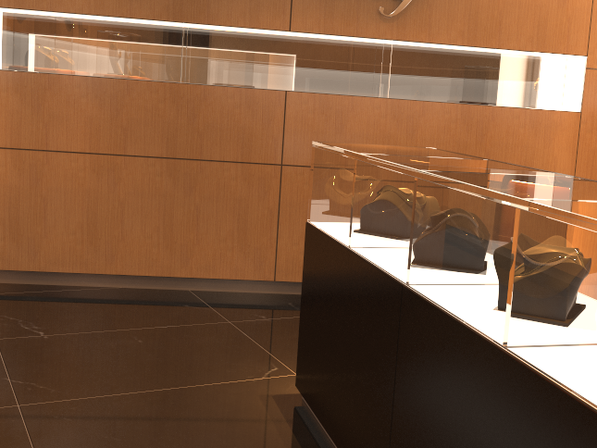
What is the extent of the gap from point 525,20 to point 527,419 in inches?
173

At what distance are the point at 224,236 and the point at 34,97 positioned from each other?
1.56 m

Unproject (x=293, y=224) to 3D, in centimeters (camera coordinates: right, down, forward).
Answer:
(-3, 0, 582)

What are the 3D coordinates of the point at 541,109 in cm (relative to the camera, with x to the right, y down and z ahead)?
(176, -82, 579)

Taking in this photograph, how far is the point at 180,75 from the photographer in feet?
18.4

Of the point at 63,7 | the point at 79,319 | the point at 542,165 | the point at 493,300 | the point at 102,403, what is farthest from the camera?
the point at 542,165

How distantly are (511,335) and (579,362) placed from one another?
0.95ft

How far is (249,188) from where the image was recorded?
18.9 feet

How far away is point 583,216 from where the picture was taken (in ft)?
5.52

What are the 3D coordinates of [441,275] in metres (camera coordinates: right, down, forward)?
(0.42, 0.15, 2.36)

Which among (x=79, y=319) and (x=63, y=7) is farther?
(x=63, y=7)

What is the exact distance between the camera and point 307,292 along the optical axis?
3.77m

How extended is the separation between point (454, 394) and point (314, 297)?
1.47 m

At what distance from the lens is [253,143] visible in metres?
5.71

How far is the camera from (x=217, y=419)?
365cm

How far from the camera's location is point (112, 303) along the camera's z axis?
17.9ft

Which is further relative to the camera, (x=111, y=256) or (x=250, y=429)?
(x=111, y=256)

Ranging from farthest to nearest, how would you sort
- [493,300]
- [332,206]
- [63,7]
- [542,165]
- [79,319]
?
[542,165] > [63,7] > [79,319] > [332,206] > [493,300]

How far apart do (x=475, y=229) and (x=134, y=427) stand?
6.50 feet

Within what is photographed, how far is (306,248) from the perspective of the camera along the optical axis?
380cm

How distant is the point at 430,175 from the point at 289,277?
138 inches

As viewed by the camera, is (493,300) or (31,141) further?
(31,141)

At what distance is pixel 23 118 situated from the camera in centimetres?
559
